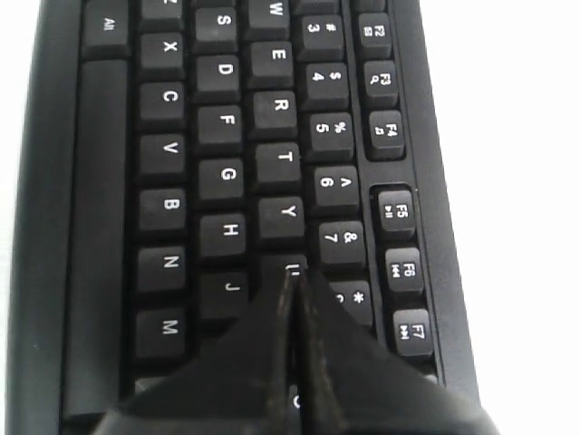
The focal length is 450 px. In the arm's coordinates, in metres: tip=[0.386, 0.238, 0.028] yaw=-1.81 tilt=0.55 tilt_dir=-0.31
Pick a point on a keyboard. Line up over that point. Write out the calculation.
Keyboard: pixel (220, 147)
Where the gripper would land: (290, 319)
Offset right in the image: about -0.024 m
Offset up in the image: about 0.056 m
Image right, in the arm's axes = (cos(yaw), sin(yaw)) = (cos(-1.81), sin(-1.81)) = (-0.237, -0.972)
Image up, in the arm's axes = (-sin(yaw), cos(yaw)) = (0.972, -0.237)
Move = offset right * image right + offset up * image up = -0.024 * (-0.237, -0.972) + 0.056 * (0.972, -0.237) = (0.060, 0.010) m
New position = tip + move = (0.386, 0.238) + (0.060, 0.010) = (0.446, 0.248) m
Distance to move = sqrt(0.060^2 + 0.010^2) = 0.061 m
Lined up already (within 0.02 m)? 0.061 >= 0.02, so no
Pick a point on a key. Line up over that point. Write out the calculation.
Key: pixel (159, 265)
Where the gripper would land: (290, 319)
Offset right in the image: about -0.041 m
Offset up in the image: about 0.017 m
Image right, in the arm's axes = (cos(yaw), sin(yaw)) = (cos(-1.81), sin(-1.81)) = (-0.237, -0.972)
Image up, in the arm's axes = (-sin(yaw), cos(yaw)) = (0.972, -0.237)
Move = offset right * image right + offset up * image up = -0.041 * (-0.237, -0.972) + 0.017 * (0.972, -0.237) = (0.026, 0.036) m
New position = tip + move = (0.386, 0.238) + (0.026, 0.036) = (0.412, 0.274) m
Distance to move = sqrt(0.026^2 + 0.036^2) = 0.044 m
Lined up already (within 0.02 m)? 0.044 >= 0.02, so no
